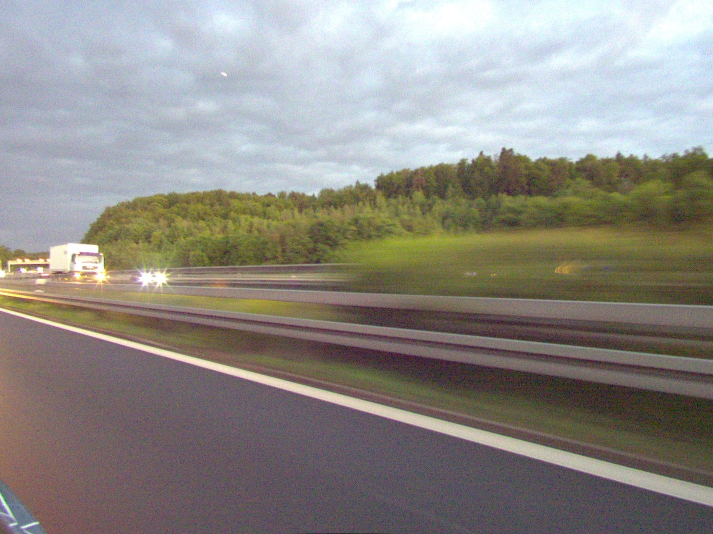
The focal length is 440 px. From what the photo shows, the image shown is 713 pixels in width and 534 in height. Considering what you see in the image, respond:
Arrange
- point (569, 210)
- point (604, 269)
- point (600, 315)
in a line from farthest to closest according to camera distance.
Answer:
point (569, 210) > point (604, 269) > point (600, 315)

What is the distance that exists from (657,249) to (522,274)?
1.48 meters

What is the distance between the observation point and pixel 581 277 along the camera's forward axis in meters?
4.90

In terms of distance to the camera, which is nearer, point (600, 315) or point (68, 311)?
point (600, 315)

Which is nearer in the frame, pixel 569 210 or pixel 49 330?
pixel 49 330

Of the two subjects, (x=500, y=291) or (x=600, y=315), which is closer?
(x=600, y=315)

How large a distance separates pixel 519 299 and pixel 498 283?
454 millimetres

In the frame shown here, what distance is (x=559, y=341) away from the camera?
6.84 metres

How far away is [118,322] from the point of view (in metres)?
12.9

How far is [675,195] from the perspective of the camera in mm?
58893

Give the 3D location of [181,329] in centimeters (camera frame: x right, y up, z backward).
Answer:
(-409, -142, -1031)

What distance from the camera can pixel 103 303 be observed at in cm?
1256

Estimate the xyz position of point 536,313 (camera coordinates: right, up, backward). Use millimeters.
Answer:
(1877, -478, -4684)

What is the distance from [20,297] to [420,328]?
2072 cm

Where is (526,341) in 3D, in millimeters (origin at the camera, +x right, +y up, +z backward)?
(2665, -1139, -7013)

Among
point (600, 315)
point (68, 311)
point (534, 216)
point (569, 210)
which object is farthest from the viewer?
point (534, 216)

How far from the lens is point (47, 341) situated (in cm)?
960

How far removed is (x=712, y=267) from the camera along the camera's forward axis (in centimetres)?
505

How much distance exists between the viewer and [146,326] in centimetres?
1151

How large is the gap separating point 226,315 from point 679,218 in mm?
64934

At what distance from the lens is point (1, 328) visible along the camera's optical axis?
1234 centimetres

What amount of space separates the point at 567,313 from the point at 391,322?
2786 millimetres

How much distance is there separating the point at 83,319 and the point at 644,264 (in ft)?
45.5
